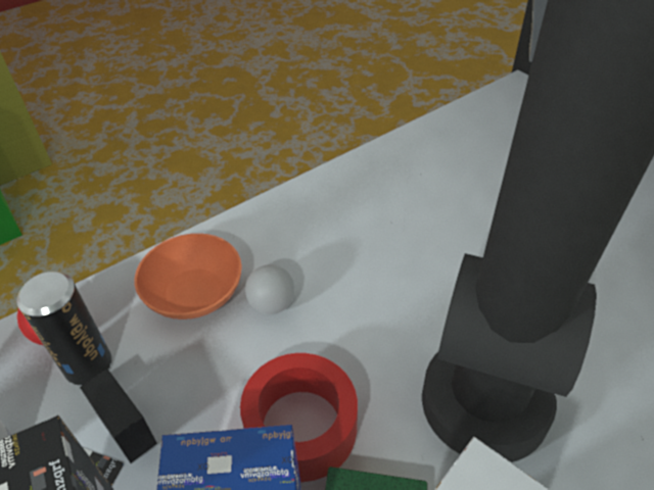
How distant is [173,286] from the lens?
27.85 inches

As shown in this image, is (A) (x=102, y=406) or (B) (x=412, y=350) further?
(B) (x=412, y=350)

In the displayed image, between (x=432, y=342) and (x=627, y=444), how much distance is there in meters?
0.201

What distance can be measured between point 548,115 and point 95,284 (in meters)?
0.587

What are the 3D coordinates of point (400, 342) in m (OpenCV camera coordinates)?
(0.079, 0.107, 0.652)

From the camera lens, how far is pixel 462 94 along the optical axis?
2541 mm

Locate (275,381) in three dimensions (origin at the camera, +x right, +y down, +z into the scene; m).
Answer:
(-0.051, 0.134, 0.579)

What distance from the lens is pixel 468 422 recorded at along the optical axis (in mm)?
551

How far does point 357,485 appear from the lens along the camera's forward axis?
0.511 m

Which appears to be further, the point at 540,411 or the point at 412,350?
the point at 412,350

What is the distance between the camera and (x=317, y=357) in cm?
58.4

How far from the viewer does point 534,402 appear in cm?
56.3

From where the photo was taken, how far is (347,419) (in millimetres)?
540

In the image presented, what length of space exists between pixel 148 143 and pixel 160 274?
70.89 inches

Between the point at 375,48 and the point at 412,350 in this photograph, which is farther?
the point at 375,48

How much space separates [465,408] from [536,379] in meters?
0.112

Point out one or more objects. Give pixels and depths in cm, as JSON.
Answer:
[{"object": "box", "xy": [119, 415], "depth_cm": 53.3}, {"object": "can", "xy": [64, 326], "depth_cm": 54.6}, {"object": "ball", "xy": [270, 289], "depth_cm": 64.2}, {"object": "bowl", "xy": [188, 276], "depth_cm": 71.8}]

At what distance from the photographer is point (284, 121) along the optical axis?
2445mm
